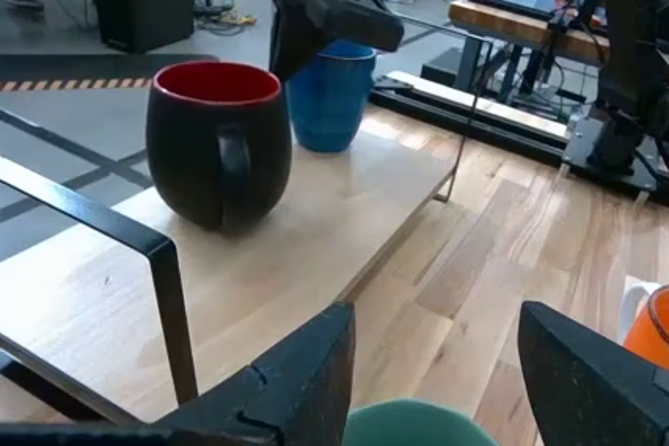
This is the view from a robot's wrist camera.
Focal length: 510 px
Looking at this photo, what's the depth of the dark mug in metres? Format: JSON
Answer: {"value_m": 0.33}
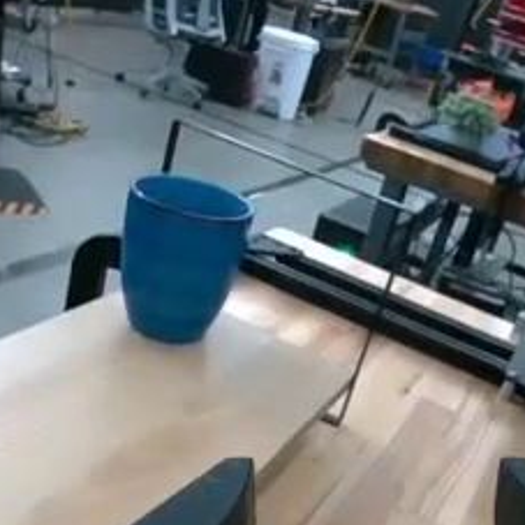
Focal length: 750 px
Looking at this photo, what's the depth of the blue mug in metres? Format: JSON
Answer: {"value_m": 0.49}
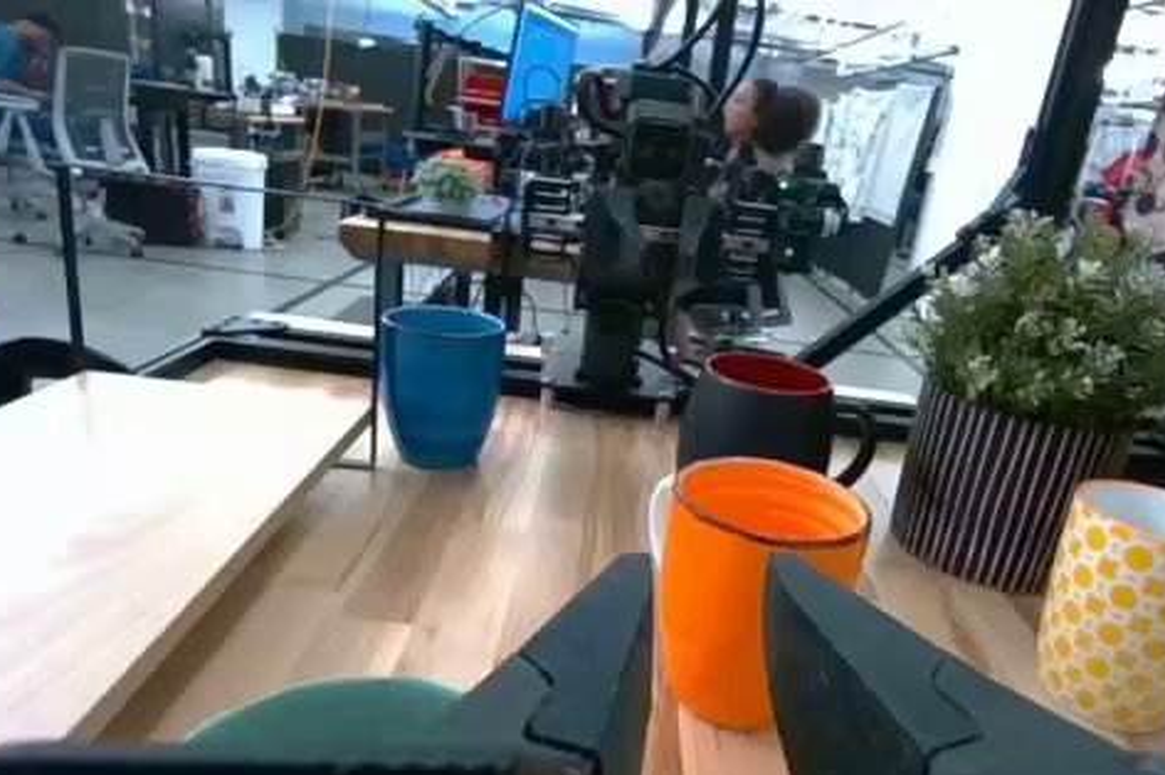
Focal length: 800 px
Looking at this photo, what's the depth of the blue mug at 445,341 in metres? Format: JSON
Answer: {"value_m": 0.54}
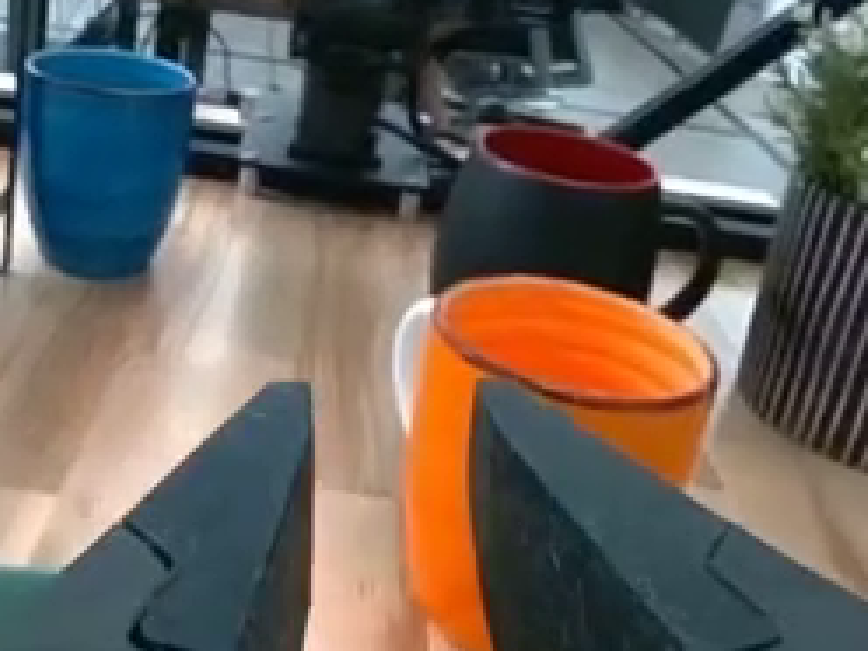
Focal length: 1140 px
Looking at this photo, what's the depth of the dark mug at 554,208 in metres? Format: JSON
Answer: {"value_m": 0.48}
